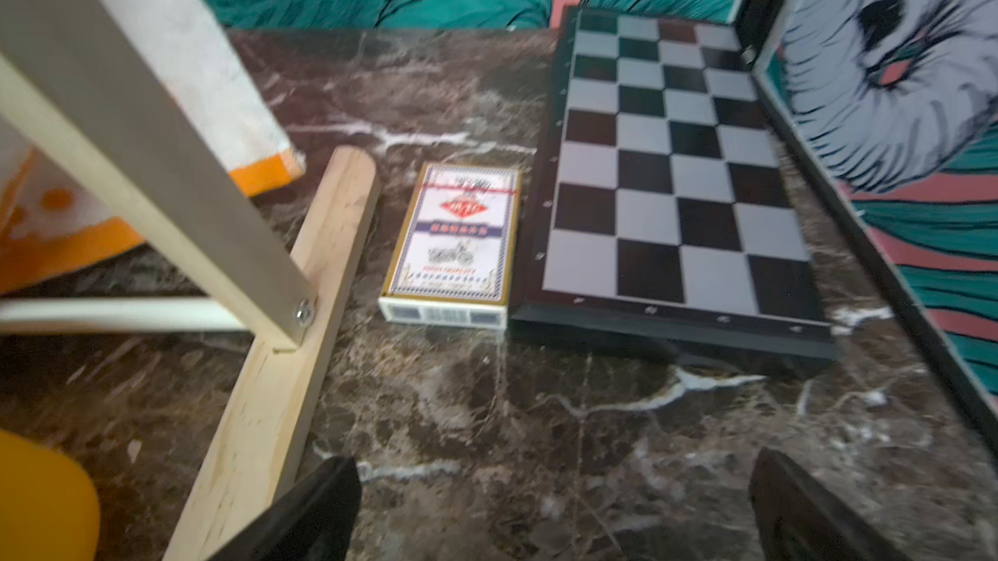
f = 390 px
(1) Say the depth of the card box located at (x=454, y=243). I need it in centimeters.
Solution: 19.8
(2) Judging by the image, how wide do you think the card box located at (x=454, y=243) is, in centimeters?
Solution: 5.7
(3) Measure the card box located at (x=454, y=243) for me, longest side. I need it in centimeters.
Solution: 8.7
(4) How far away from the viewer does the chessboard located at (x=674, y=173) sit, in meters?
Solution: 0.222
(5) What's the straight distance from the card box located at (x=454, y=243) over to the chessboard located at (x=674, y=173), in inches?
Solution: 5.0
